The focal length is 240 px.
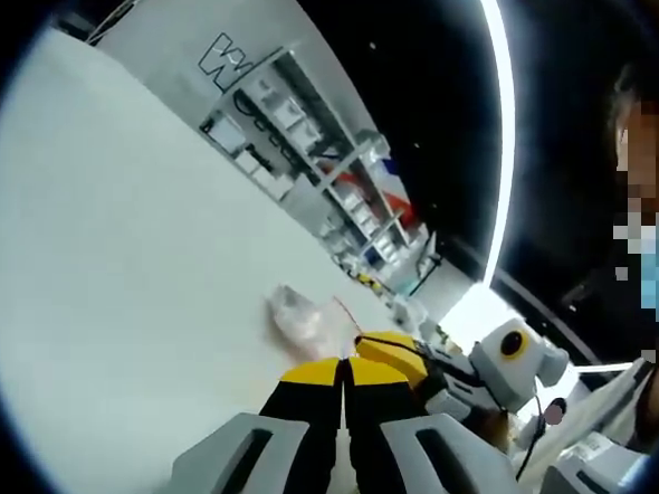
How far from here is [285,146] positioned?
2.827 meters

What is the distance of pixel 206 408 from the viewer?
0.066m

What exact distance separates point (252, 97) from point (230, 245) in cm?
213.5

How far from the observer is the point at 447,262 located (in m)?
5.371

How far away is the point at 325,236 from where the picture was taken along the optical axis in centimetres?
352.4

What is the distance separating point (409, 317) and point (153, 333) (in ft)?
3.440

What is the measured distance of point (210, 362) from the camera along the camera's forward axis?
0.299 ft

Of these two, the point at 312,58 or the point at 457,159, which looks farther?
the point at 457,159

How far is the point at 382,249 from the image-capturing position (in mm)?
3866

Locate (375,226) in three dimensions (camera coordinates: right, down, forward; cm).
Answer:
(71.7, -32.3, 364.0)

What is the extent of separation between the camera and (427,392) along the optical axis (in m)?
0.124

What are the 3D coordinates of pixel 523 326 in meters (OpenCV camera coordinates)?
(0.159, 0.065, 0.139)

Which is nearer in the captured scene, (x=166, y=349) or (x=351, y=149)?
(x=166, y=349)

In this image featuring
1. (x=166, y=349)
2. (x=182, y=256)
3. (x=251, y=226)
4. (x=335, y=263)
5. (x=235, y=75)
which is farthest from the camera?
(x=235, y=75)

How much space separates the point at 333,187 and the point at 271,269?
2.954m

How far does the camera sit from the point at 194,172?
34.7cm

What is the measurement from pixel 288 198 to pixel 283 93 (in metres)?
1.721
